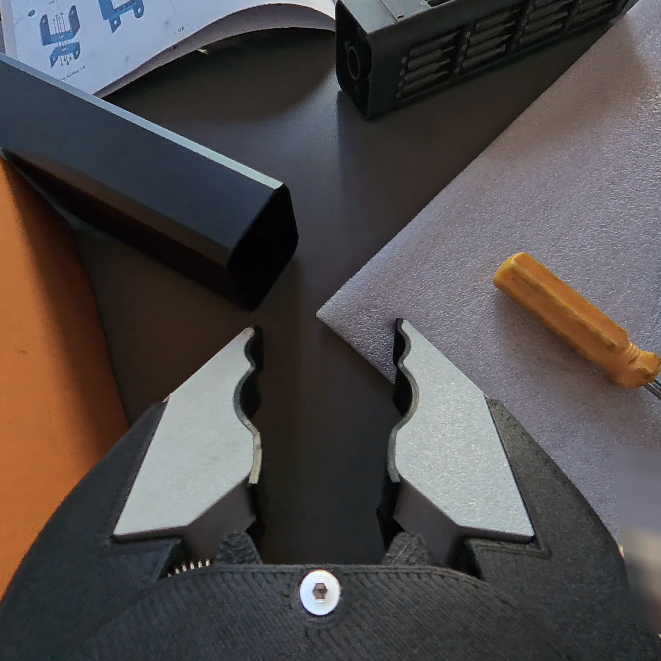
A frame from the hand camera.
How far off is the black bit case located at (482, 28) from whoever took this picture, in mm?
182
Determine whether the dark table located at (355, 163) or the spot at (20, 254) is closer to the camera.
spot at (20, 254)
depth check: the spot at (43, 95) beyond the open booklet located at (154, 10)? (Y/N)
N
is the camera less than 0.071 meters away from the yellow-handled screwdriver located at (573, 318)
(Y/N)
N
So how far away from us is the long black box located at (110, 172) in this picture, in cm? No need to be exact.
14
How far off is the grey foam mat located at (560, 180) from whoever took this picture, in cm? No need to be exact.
18
